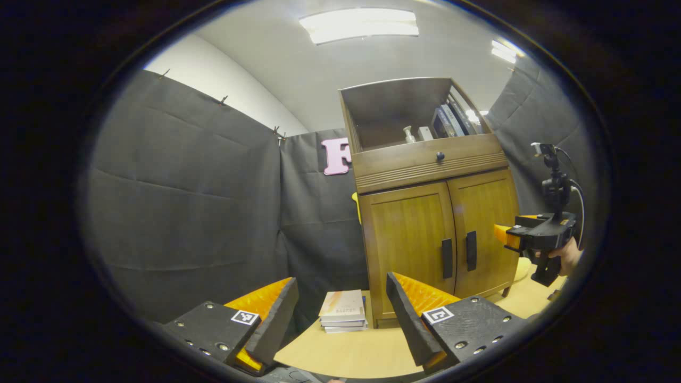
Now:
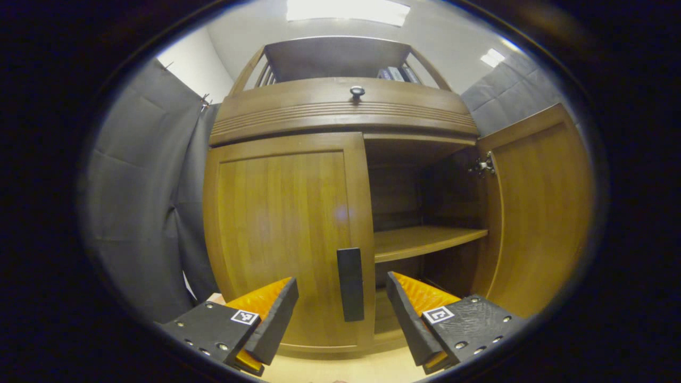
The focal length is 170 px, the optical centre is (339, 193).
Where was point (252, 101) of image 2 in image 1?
[378, 163]
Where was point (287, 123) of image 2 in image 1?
[407, 180]
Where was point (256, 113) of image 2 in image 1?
[385, 172]
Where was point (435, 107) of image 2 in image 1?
[482, 153]
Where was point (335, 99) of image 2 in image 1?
[428, 161]
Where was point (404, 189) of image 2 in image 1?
hidden
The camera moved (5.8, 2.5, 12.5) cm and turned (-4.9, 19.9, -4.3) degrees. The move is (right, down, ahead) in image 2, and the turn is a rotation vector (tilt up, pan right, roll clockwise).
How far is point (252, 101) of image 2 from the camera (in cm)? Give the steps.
Same point in image 1: (378, 163)
Lens distortion: too large to triangulate
Depth ≈ 12.1 cm
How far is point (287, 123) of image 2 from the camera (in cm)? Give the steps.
Same point in image 1: (407, 180)
Lens distortion: too large to triangulate
Depth ≈ 12.2 cm
